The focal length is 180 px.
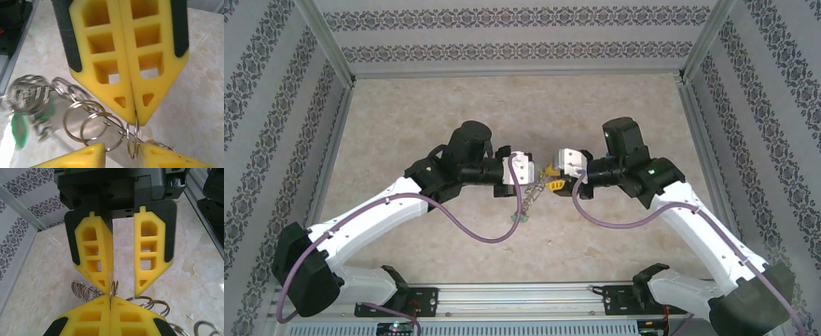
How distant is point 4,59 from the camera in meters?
0.39

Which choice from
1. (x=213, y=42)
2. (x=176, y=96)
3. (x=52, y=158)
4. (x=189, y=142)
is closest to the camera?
(x=52, y=158)

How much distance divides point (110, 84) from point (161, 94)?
0.073ft

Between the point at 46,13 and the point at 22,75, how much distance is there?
22.2cm

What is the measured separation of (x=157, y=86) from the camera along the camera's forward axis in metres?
0.07

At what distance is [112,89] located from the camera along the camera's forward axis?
0.247 ft

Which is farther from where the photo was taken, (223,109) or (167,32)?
(223,109)

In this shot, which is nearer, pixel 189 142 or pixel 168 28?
pixel 168 28

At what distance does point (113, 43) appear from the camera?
7.1 cm

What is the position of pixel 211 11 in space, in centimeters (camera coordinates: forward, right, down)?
(77.1, 45.3, -33.2)

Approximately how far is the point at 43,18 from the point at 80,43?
479 millimetres

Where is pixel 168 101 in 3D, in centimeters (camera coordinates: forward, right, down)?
(40.6, 13.3, 4.0)

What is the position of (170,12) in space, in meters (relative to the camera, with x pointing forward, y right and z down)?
(0.066, 0.022, -0.028)

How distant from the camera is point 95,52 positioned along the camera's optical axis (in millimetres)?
78

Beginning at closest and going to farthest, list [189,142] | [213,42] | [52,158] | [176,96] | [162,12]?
1. [162,12]
2. [52,158]
3. [189,142]
4. [176,96]
5. [213,42]

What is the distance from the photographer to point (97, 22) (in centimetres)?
7.9

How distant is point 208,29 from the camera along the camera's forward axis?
24.60 inches

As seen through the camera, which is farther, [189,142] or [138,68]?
[189,142]

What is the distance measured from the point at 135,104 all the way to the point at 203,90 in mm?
435

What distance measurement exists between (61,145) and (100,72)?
0.878ft

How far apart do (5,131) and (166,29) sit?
0.33 meters

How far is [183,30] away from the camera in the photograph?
0.07m

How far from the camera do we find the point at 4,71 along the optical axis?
0.38 meters
